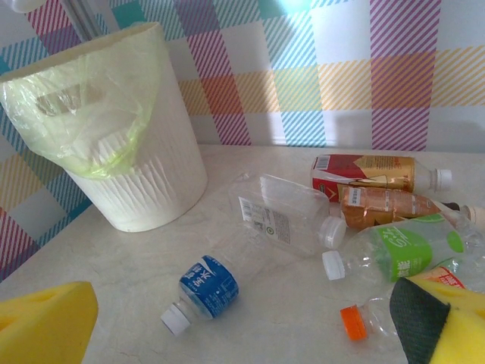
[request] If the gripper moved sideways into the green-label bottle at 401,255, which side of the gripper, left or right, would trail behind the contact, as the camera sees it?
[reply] Left
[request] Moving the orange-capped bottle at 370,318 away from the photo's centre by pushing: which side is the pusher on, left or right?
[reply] Left
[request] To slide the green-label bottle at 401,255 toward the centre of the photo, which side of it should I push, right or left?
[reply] Right
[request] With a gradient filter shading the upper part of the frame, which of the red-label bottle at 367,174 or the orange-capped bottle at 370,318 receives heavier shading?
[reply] The red-label bottle
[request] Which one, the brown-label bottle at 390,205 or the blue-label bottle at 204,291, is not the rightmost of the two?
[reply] The blue-label bottle
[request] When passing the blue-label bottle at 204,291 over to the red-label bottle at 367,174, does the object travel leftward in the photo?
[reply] No
